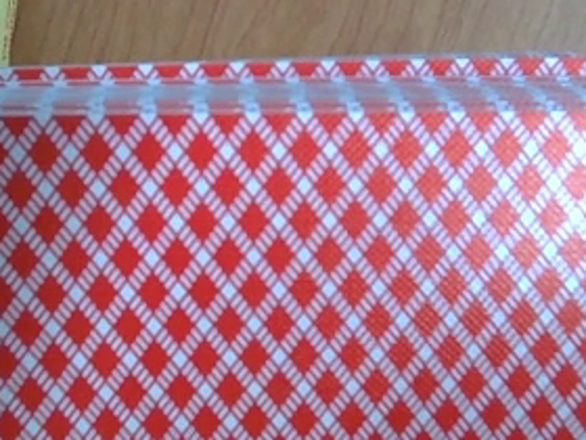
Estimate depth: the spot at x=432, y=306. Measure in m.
Around 0.066 m.
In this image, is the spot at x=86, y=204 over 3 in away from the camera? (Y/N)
N
